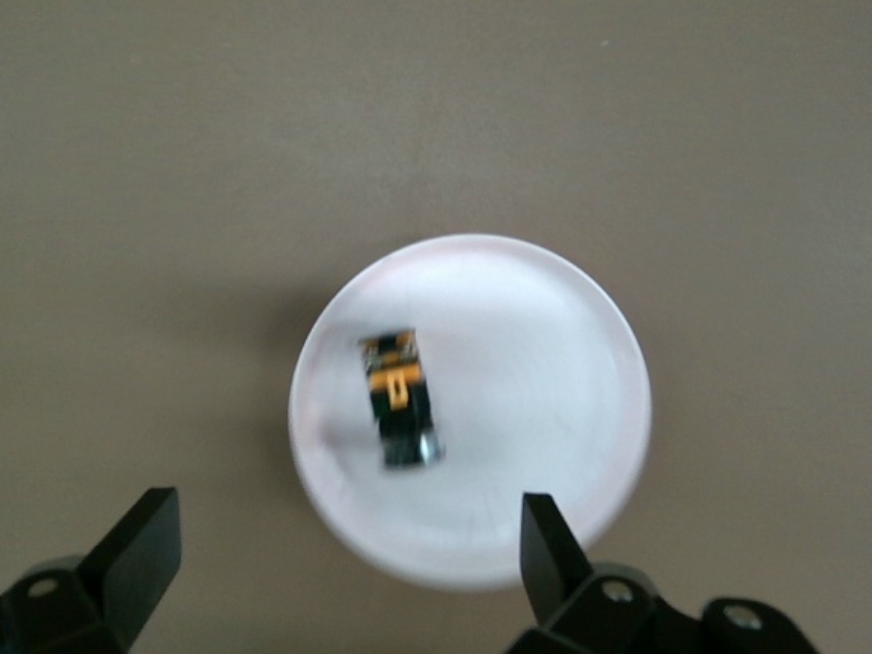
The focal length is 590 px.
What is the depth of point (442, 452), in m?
0.314
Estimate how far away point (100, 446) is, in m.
0.323
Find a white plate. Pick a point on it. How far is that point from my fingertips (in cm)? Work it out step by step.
Where the fingertips would meet: pixel (355, 507), depth ≈ 16.4 cm
White plate: pixel (532, 360), depth ≈ 30.7 cm
Ahead = object depth − fingertip depth = 30.7 − 16.4 = 14.3 cm
Right of the fingertips ≈ 8.4 cm
Down from the fingertips ≈ -2.5 cm
Distance = √(ahead² + right² + down²) = √(14.3² + 8.4² + (-2.5)²) = 16.8 cm
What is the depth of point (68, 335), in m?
0.317
